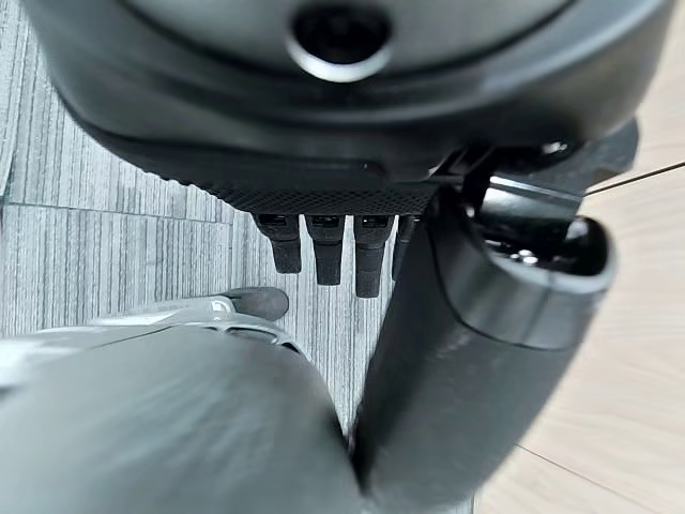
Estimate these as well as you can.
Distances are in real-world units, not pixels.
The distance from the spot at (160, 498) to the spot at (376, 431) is 5.6 centimeters.
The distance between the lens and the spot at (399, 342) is 6.5 centimeters.
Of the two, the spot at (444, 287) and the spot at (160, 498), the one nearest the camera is the spot at (444, 287).
